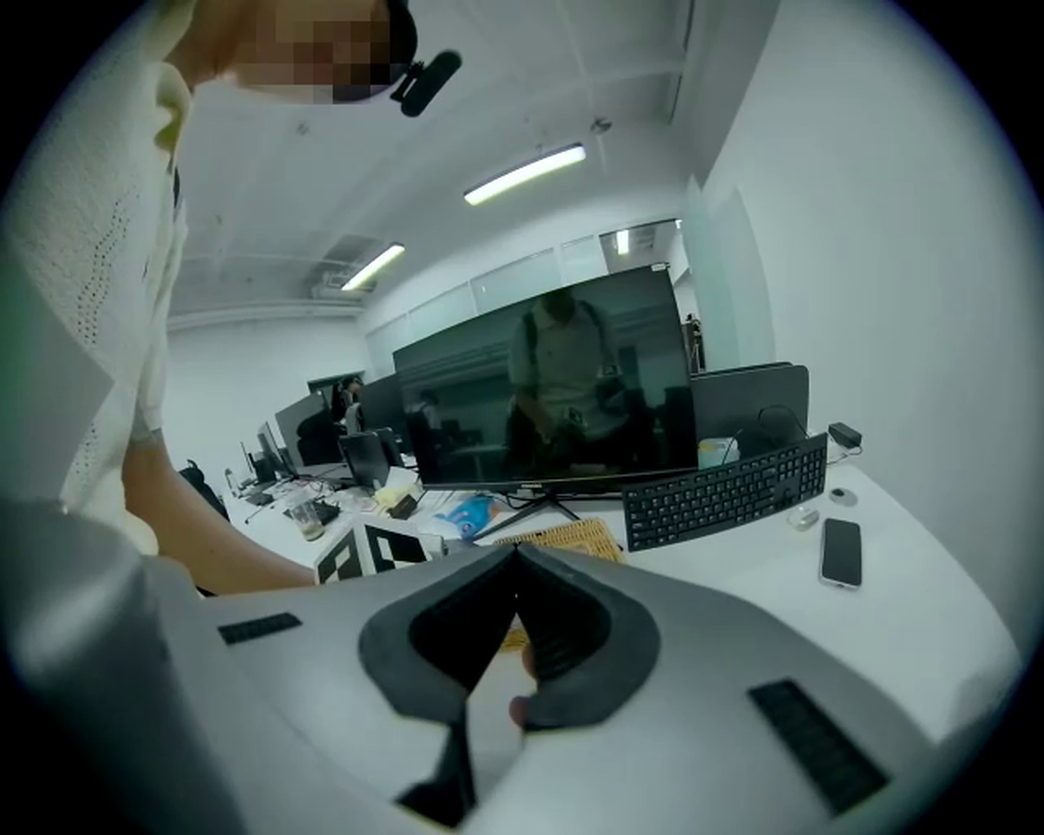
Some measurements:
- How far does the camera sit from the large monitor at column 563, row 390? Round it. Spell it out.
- seventeen inches
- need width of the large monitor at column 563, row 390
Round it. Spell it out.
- fourteen inches
